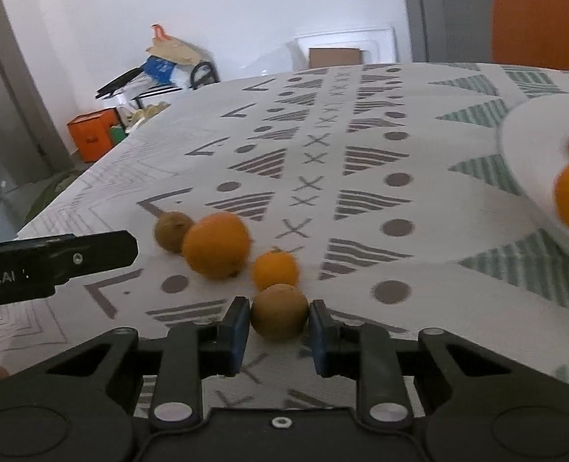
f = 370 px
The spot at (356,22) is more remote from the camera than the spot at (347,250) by 122 cm.
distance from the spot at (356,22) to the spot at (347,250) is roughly 156 cm
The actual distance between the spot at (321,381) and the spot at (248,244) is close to 9 cm.
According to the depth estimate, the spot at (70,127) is 222 cm from the camera.
